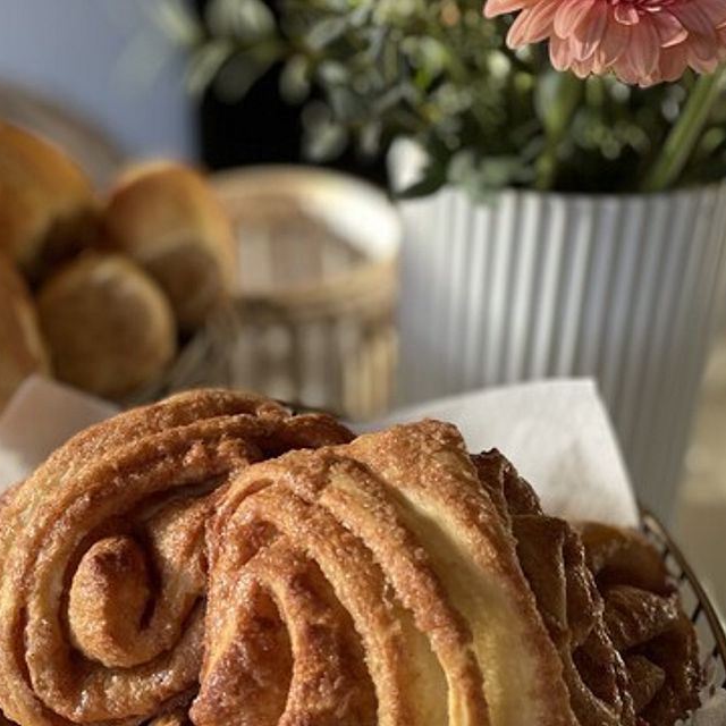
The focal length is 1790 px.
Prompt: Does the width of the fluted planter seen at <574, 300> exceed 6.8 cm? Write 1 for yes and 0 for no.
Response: 1

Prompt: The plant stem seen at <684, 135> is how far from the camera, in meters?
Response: 0.664 m

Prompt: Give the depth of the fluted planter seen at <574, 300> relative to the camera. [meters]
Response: 0.729 m

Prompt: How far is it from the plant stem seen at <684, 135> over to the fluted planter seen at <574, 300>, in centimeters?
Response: 9.2 cm

